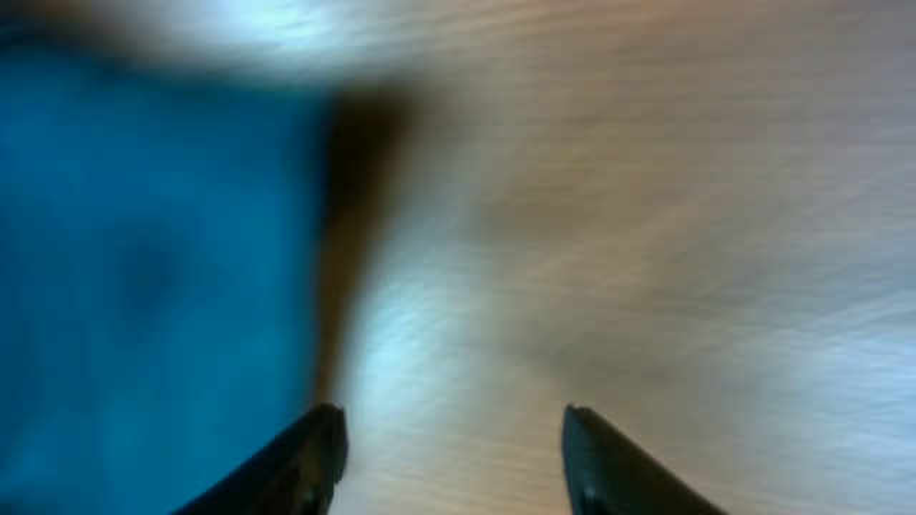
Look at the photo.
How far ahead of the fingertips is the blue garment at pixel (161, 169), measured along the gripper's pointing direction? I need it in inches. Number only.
2.2
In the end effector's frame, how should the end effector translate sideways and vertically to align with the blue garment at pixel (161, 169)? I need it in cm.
left 8.3 and up 3.9
